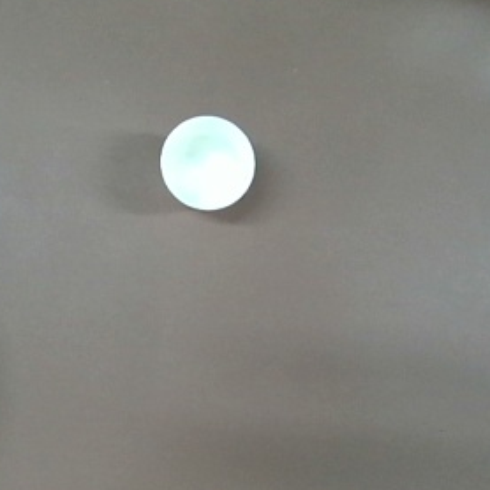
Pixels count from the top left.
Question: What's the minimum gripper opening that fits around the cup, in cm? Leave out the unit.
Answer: 8

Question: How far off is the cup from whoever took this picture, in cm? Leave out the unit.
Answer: 58

